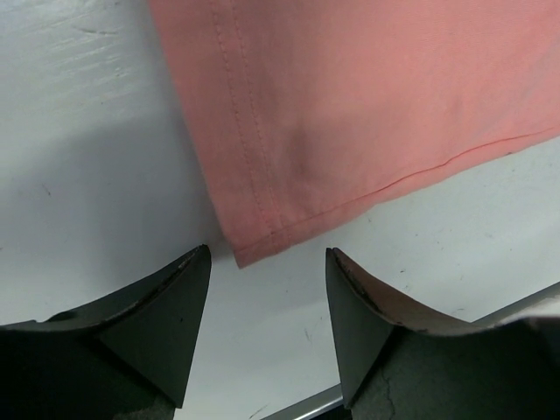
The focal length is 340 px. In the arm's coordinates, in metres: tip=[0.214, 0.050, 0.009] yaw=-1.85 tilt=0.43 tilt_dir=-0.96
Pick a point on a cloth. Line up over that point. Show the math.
Cloth: at (329, 108)
Where the gripper would land: (263, 248)
Gap right in the image ≈ 0.029 m
Gap up in the image ≈ 0.058 m
Image right, in the arm's axes = (cos(yaw), sin(yaw)) = (cos(-1.85), sin(-1.85)) = (-0.276, -0.961)
Image up, in the arm's axes = (-sin(yaw), cos(yaw)) = (0.961, -0.276)
Move = gap right × image right + gap up × image up = 0.029 × (-0.276, -0.961) + 0.058 × (0.961, -0.276) = (0.048, -0.044) m
Target = tip + move = (0.214, 0.050) + (0.048, -0.044) = (0.262, 0.006) m
Distance to move = √(0.048² + (-0.044)²) = 0.065 m
Lined up already (within 0.02 m)? 0.065 ≥ 0.02, so no
